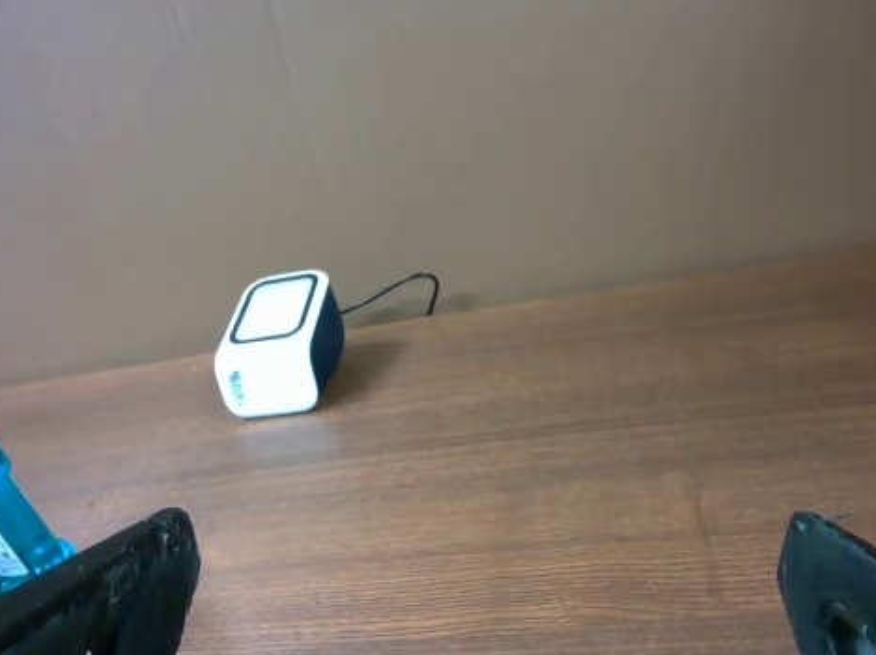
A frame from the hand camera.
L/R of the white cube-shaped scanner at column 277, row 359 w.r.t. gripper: Left.
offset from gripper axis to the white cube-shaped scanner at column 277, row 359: Left 17.8 centimetres; down 16.9 centimetres.
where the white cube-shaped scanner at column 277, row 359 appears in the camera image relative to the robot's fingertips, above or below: Above.
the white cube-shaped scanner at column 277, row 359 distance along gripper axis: 36.9 centimetres.
